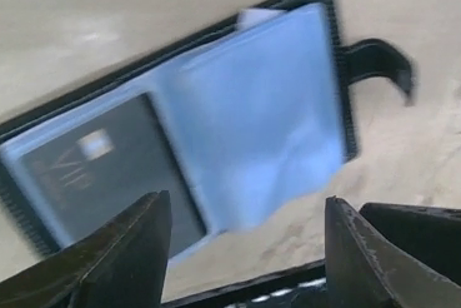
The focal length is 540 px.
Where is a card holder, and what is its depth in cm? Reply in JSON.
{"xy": [216, 124], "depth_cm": 23.0}
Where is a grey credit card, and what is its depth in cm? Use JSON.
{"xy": [88, 168], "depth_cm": 20.8}
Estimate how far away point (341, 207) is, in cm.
12.9
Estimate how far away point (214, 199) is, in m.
0.248
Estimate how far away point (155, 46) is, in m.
0.209
